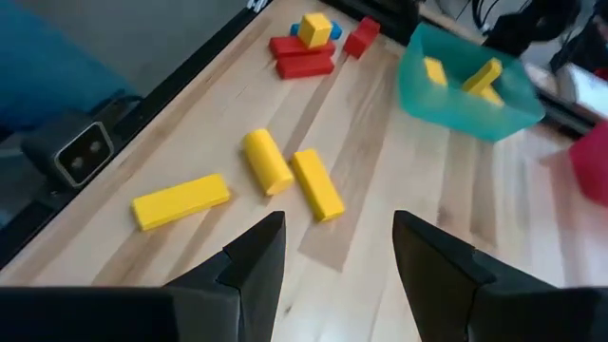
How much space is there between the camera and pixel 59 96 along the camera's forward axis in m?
0.546

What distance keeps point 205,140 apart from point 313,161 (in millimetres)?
111

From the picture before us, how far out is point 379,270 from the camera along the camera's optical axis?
0.980ft

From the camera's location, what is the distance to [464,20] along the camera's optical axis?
0.634 m

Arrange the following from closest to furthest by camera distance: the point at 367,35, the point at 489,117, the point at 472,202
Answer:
1. the point at 472,202
2. the point at 489,117
3. the point at 367,35

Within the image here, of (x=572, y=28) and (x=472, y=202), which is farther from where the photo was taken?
(x=572, y=28)

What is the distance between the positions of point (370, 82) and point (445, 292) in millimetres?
405

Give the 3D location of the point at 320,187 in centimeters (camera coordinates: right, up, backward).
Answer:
(1.2, -1.4, -30.7)

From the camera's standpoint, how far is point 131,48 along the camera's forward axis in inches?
53.63

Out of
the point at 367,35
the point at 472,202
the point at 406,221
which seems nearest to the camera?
the point at 406,221

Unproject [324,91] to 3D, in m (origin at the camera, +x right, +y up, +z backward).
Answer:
(0.020, 0.106, -0.402)

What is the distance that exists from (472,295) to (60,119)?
273 mm

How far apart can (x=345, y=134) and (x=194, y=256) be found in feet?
0.715

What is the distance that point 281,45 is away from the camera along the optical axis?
398 mm

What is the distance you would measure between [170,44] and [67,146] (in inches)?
56.88

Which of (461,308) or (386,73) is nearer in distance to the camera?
(461,308)

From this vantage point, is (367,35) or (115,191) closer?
(115,191)

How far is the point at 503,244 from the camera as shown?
36.4 cm

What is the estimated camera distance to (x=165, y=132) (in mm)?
302

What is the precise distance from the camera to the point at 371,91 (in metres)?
0.431

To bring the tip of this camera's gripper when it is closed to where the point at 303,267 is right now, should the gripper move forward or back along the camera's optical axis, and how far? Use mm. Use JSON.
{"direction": "forward", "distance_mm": 168}

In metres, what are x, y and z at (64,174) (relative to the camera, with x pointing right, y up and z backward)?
(-0.178, -0.001, -0.222)

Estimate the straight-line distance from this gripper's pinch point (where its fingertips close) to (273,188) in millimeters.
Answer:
185

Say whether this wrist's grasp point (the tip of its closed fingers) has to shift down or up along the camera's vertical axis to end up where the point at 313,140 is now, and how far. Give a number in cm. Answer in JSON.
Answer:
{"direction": "up", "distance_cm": 5.6}

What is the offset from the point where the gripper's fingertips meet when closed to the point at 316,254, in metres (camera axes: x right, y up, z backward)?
(-0.003, -0.057, -0.178)

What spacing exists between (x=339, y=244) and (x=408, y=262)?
213 mm

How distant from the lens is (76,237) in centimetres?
23.4
